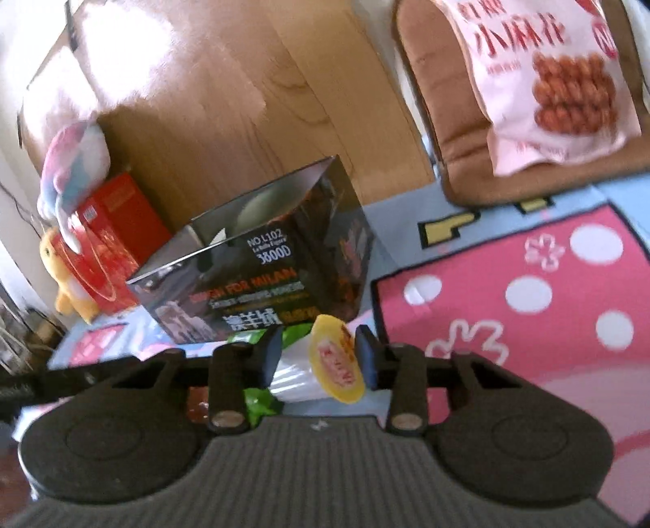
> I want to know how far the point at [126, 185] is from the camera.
Its depth is about 16.1 in.
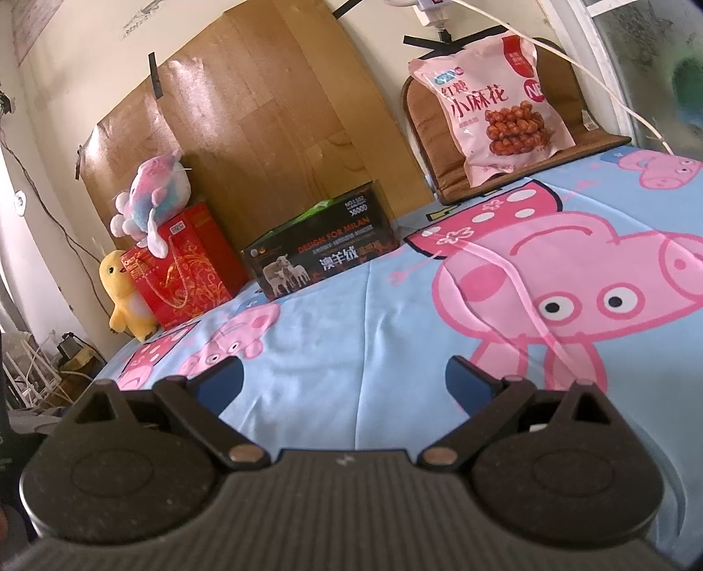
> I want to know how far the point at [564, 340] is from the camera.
Its depth is about 6.0 in.
